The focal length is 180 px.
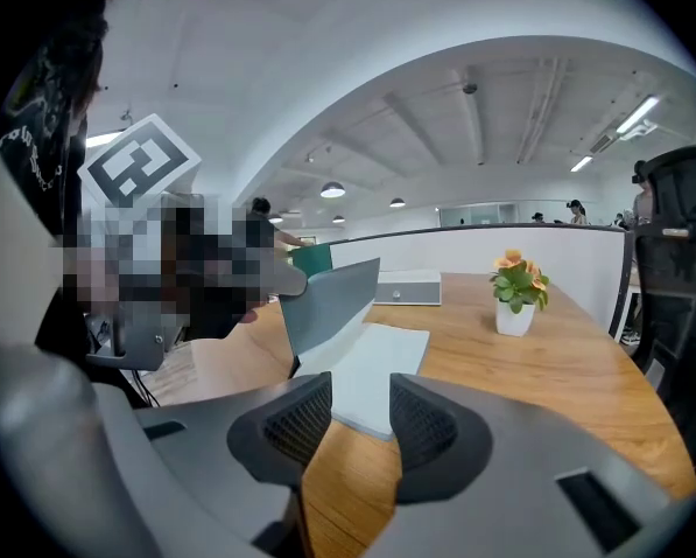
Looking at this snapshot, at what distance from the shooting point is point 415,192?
17.388 ft

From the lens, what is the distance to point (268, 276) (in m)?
0.13

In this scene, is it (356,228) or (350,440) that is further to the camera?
(356,228)

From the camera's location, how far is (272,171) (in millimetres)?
2227

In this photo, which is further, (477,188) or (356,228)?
(356,228)

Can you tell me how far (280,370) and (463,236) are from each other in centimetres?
94.0

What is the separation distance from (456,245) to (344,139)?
13.032 feet

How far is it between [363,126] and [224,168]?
292.8cm

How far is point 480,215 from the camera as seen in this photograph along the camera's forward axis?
4.46 meters

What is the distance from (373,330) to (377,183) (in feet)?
20.96

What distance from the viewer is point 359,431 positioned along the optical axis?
148 millimetres

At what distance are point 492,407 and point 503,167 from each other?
6469 mm

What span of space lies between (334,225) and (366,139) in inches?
132.37

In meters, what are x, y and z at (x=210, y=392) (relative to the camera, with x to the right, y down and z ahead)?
(-0.218, 0.174, 0.208)

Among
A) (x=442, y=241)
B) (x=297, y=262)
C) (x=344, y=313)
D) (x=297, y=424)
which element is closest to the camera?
(x=297, y=424)

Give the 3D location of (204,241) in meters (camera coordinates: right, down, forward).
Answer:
(-0.093, -0.025, 0.097)

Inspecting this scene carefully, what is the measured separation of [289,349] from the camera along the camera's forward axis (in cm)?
33.0

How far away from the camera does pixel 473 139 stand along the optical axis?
9.981ft

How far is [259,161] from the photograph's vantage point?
2101 millimetres

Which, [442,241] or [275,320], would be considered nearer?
[275,320]

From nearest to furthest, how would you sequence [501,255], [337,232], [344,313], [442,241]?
1. [344,313]
2. [501,255]
3. [442,241]
4. [337,232]

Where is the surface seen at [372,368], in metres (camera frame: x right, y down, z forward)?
(0.035, 0.129, 0.236)

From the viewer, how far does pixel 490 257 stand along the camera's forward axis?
28.00 inches
